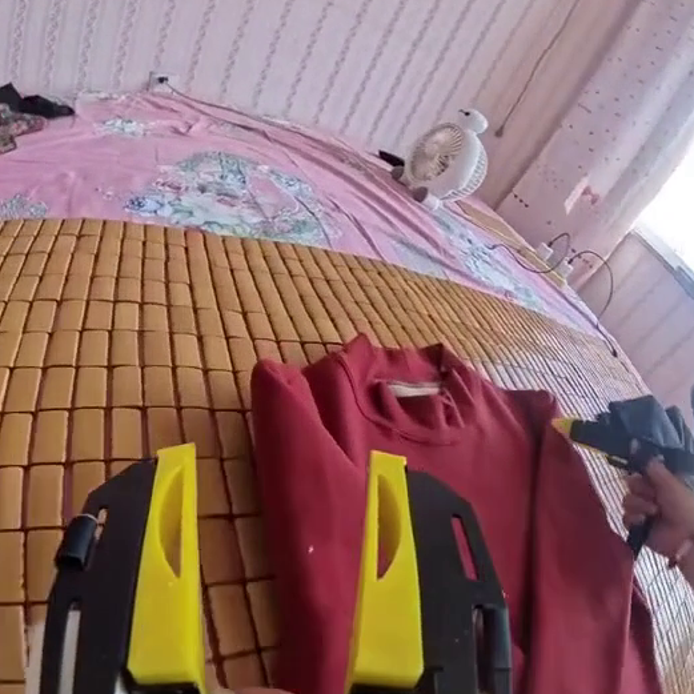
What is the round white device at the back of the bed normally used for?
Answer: Blowing air to cool people
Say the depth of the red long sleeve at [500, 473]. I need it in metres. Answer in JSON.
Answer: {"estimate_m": 0.358}
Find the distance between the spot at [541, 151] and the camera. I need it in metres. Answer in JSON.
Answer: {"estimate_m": 1.950}
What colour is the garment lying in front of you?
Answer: The garment is dark red.
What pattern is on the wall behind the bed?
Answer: Vertical stripes
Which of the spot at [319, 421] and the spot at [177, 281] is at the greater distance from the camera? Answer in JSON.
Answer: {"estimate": "spot at [177, 281]"}
